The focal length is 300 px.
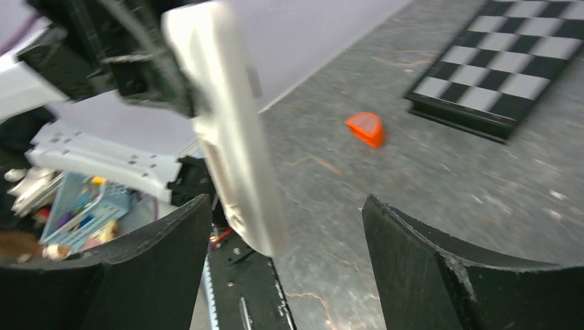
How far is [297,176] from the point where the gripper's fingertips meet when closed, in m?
0.397

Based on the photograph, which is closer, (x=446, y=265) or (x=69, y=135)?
(x=446, y=265)

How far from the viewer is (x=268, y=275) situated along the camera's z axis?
0.459 metres

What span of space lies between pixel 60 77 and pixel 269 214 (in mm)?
243

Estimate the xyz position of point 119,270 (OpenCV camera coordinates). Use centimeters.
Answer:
(-3.9, 2.4, 6.8)

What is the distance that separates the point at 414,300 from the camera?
0.087 metres

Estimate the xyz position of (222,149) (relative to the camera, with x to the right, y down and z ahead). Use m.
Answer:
(-0.031, -0.007, 0.135)

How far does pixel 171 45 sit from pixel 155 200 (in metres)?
0.691

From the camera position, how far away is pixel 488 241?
0.339 m

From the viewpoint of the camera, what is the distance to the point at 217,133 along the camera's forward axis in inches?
5.15

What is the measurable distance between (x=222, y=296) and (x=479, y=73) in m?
0.516

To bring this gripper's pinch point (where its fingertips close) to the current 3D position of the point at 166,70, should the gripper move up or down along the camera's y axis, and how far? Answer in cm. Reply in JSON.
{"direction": "up", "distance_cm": 5.5}

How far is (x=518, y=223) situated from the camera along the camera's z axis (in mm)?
334

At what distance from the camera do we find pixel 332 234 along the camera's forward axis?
446 mm

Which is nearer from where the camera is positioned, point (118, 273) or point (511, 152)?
point (118, 273)

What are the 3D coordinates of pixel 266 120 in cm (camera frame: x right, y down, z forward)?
(-5.7, -10.6, 69.4)

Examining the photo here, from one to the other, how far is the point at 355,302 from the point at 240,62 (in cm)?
35.1

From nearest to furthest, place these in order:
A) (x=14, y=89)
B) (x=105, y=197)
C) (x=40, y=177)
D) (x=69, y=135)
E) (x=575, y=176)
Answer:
(x=14, y=89)
(x=575, y=176)
(x=69, y=135)
(x=105, y=197)
(x=40, y=177)

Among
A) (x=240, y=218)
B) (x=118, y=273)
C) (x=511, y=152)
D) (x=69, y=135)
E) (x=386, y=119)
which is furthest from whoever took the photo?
(x=386, y=119)

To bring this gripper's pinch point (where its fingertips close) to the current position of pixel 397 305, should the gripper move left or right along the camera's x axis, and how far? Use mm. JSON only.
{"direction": "right", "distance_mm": 38}

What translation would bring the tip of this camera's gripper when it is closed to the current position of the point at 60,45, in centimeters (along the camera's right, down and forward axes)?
(-18.0, -11.2, 8.4)

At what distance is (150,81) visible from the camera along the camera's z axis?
151 mm

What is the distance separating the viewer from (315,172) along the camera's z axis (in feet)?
1.739

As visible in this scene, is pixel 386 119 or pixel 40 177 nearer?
pixel 386 119

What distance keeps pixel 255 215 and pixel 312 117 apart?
19.22 inches

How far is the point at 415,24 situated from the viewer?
0.614 meters
